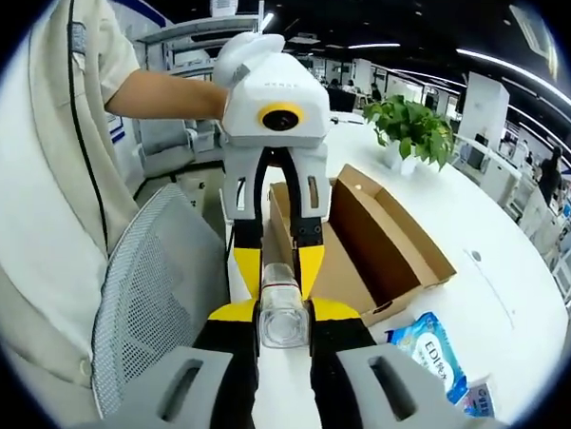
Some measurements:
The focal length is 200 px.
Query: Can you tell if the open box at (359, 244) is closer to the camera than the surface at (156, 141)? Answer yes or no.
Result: yes
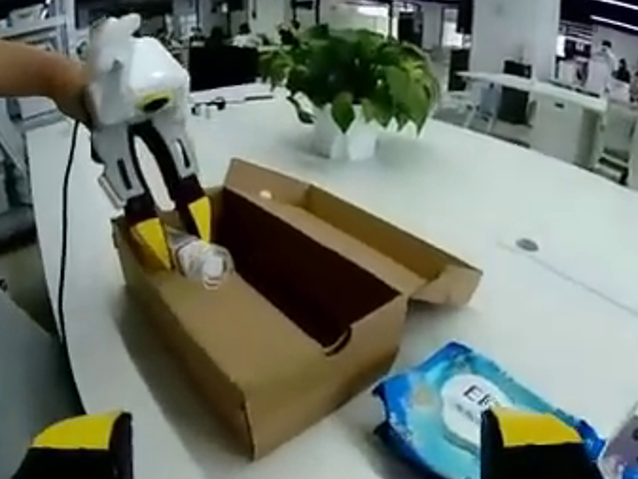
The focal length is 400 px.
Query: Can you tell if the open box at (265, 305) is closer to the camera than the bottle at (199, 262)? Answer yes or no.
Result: no
